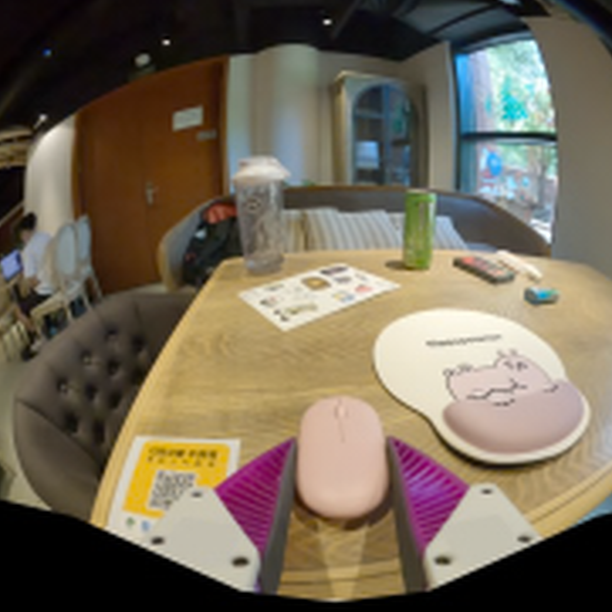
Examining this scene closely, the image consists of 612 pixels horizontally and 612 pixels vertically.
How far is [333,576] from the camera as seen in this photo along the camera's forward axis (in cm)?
10.8

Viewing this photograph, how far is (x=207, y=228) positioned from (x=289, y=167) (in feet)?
5.48

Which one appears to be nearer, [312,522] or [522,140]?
[312,522]

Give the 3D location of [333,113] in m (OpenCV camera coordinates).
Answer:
(0.212, -1.935, 2.478)

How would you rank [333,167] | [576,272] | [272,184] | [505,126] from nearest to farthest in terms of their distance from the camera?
[272,184], [576,272], [505,126], [333,167]

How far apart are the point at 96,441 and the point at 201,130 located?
3020 mm

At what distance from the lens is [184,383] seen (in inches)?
10.84

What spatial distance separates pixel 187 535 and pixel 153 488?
0.14 metres

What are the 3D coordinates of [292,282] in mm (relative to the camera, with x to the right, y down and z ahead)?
(-23, -40, 496)

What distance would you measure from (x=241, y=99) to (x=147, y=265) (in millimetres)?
2028

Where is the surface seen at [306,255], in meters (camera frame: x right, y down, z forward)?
(-0.001, -0.112, 0.645)

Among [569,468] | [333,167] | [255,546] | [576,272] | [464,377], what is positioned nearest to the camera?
[255,546]

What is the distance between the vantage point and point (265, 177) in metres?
0.46

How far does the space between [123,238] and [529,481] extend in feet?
11.71

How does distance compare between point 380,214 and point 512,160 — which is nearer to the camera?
point 380,214

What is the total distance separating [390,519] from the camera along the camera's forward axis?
0.14 m

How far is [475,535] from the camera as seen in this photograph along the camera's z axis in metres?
0.06

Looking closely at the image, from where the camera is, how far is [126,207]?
266.1 cm

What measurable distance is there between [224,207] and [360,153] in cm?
155.3

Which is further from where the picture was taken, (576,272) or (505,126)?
(505,126)

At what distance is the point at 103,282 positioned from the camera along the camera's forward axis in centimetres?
290.6

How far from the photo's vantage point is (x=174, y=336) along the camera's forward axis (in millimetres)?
364

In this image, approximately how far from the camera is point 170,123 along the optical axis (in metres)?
2.39
